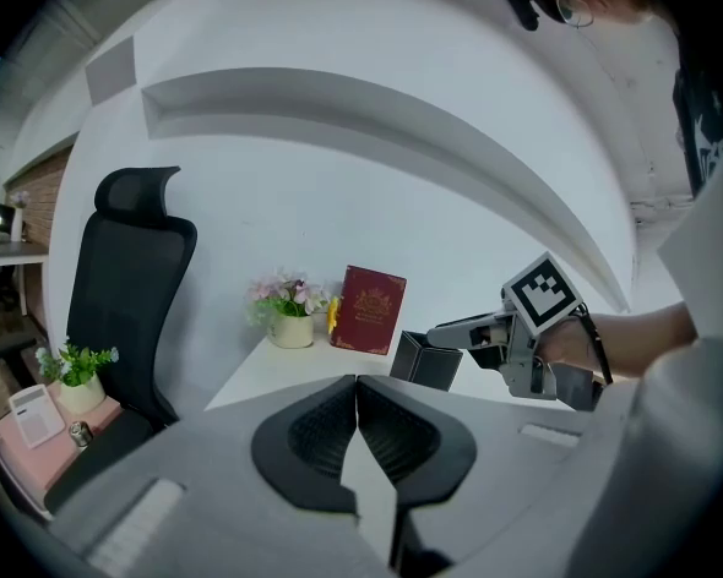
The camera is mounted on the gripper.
Query: Work out how far the holder near <424, 360> is from the camera's viewpoint. Give it in mm.
Result: 281mm
Query: How far is the point at <313, 233> from me, looking through this camera (mm)?
Result: 518mm
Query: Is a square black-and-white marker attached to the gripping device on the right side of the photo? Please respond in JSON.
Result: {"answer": "yes"}
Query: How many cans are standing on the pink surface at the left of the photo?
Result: One can
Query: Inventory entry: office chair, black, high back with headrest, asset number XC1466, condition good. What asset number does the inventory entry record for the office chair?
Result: XC1466
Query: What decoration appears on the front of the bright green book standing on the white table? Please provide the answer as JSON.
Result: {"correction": "The book is dark red, not bright green", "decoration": "a gold-coloured emblem with lettering beneath it"}
